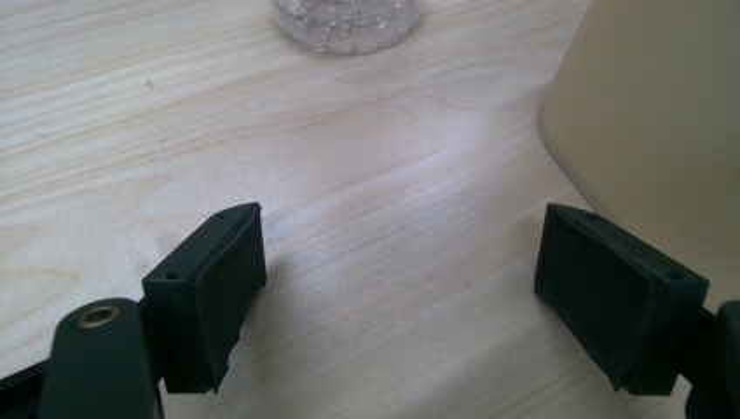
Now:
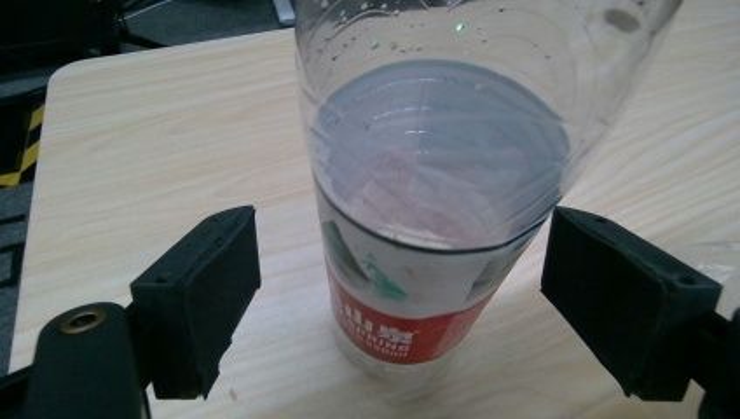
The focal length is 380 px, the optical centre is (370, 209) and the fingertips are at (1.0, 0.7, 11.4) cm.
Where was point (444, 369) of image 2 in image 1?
[408, 49]
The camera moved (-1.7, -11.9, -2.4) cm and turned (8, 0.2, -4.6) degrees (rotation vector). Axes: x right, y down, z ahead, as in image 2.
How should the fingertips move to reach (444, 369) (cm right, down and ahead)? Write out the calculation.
Same point in image 1: (408, 49)
Lens distortion: small
Corrected for the turn = (408, 49) rotated by (-8, -0.2, 4.6) degrees = (415, 112)
Shift in y = 112 - 369 = -257 px
Pixels from centre = 112 - 209 = -97 px
Depth = (focal length · move down - pixels from centre · move ahead) / shift = (380 · (-11.9) - (-97) · (-2.4)) / (-257) = (-4522 - 232.8) / (-257) = -4754.8 / (-257) = 18.5 cm
Right of the camera = (x - centre x) · depth / focal length = (444 - 370) · 18.5 / 380 = 3.6 cm
Down from the camera = (y - centre y) · depth / focal length = (369 - 209) · 18.5 / 380 = 7.8 cm
From the fingertips = (right, down, depth) - fingertips = (3.6, 7.8, 18.5) - (1.0, 0.7, 11.4) = (2.6, 7.1, 7.1) cm
If I closed now, would that point be between the fingertips? no
